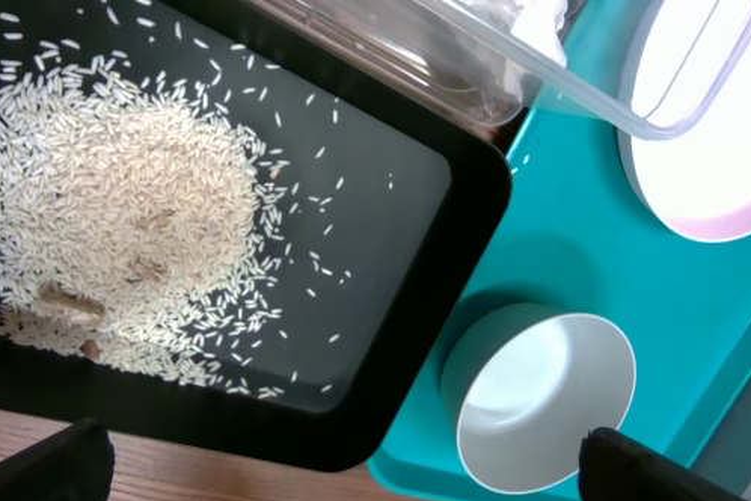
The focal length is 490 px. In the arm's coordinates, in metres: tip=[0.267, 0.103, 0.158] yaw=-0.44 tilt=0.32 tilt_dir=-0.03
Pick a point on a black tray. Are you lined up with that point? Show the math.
Black tray: pixel (415, 227)
Where the gripper would land: (250, 236)
Offset right in the image ≈ 0.091 m
Offset up in the image ≈ -0.001 m
Image right, in the arm's axes = (cos(yaw), sin(yaw)) = (cos(-0.44), sin(-0.44)) = (0.905, -0.426)
Image up, in the arm's axes = (-sin(yaw), cos(yaw)) = (0.426, 0.905)
Move = offset right * image right + offset up * image up = 0.091 * (0.905, -0.426) + (-0.001) * (0.426, 0.905) = (0.082, -0.040) m
Target = tip + move = (0.267, 0.103) + (0.082, -0.040) = (0.349, 0.063) m
Length of the move = sqrt(0.082^2 + (-0.040)^2) = 0.091 m
Lined up (within 0.02 m)? 0.091 >= 0.02, so no
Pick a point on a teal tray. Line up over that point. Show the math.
Teal tray: pixel (582, 255)
Where the gripper would land: (250, 236)
Offset right in the image ≈ 0.210 m
Offset up in the image ≈ -0.027 m
Image right, in the arm's axes = (cos(yaw), sin(yaw)) = (cos(-0.44), sin(-0.44)) = (0.905, -0.426)
Image up, in the arm's axes = (-sin(yaw), cos(yaw)) = (0.426, 0.905)
Move = offset right * image right + offset up * image up = 0.210 * (0.905, -0.426) + (-0.027) * (0.426, 0.905) = (0.179, -0.114) m
Target = tip + move = (0.267, 0.103) + (0.179, -0.114) = (0.446, -0.011) m
Length of the move = sqrt(0.179^2 + (-0.114)^2) = 0.212 m
Already lined up (within 0.02 m)? 0.212 >= 0.02, so no
